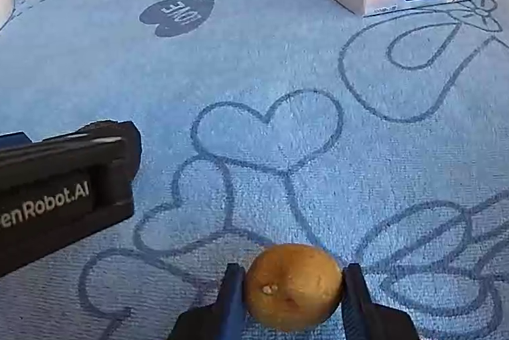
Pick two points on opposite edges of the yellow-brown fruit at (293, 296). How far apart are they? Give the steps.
Physical size ≈ 2.6 cm
Opposite edges: (293, 243), (293, 332)
Apparent size = 332 - 243 = 89 px
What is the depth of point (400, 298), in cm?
14.0
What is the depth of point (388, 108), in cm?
21.5
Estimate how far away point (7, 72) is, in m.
0.255
